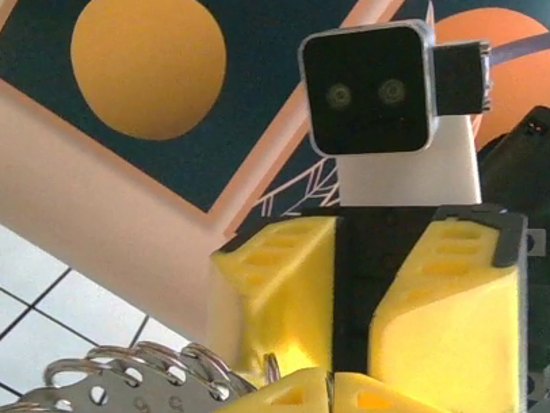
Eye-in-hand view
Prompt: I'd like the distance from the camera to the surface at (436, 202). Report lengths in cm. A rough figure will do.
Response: 18

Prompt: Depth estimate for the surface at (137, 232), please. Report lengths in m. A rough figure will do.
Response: 0.69

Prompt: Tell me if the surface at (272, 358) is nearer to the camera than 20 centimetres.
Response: Yep.

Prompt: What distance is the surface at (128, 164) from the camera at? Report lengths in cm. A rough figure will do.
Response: 67

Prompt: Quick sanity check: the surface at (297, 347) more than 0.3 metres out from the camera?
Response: Nope.

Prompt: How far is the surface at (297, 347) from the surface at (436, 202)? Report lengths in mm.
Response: 78

